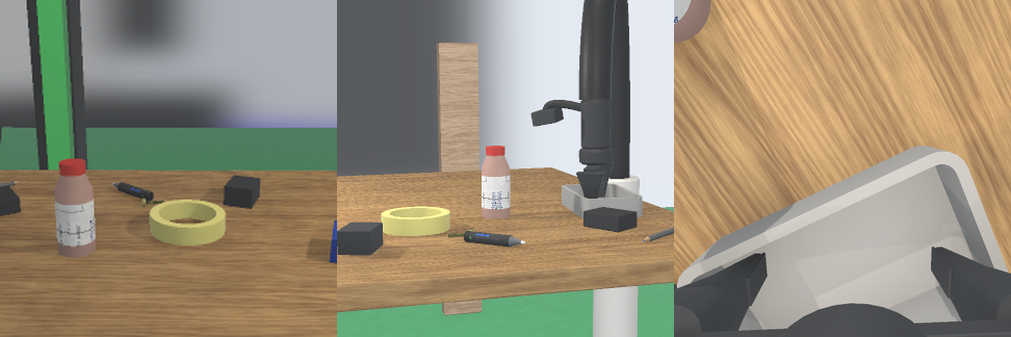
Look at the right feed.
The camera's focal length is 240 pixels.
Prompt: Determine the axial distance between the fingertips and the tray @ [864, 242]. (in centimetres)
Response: 0.9

